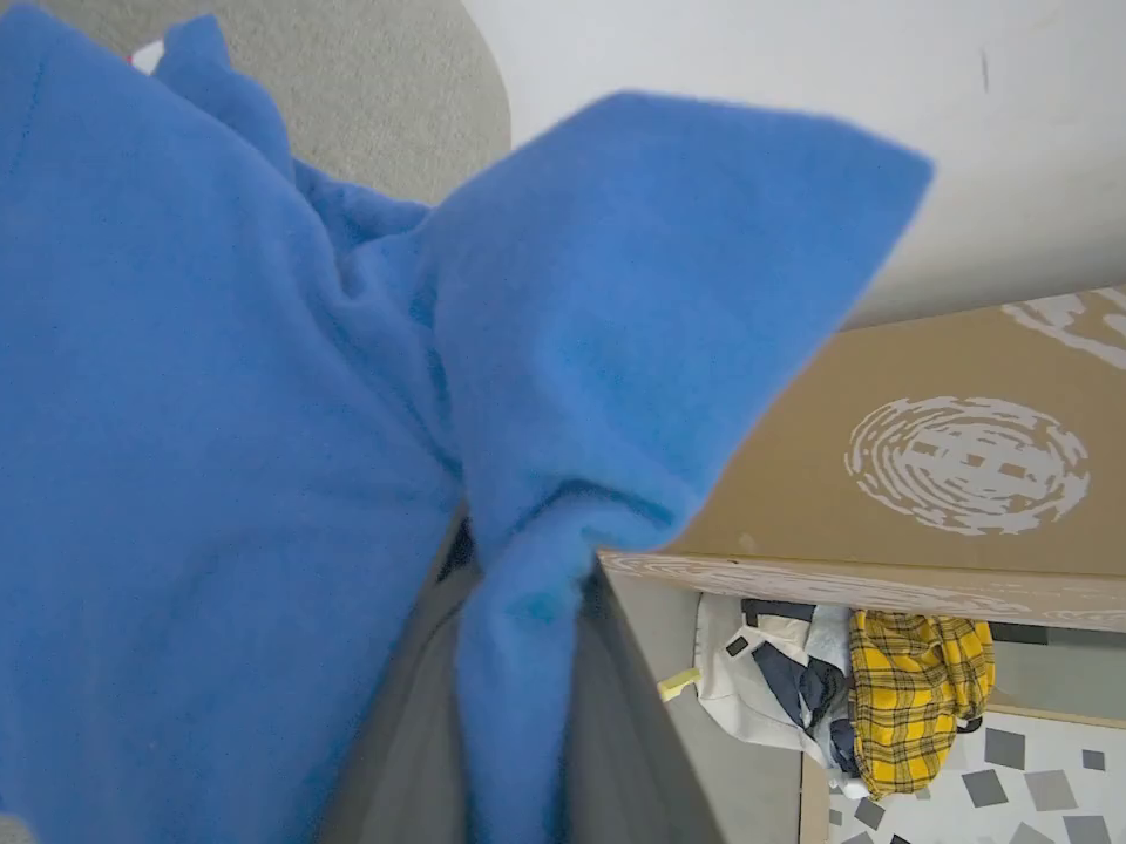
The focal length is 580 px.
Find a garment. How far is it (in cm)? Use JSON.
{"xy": [920, 654], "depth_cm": 86.1}
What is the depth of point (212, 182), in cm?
13.0
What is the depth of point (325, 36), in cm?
23.8
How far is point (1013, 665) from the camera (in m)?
1.16
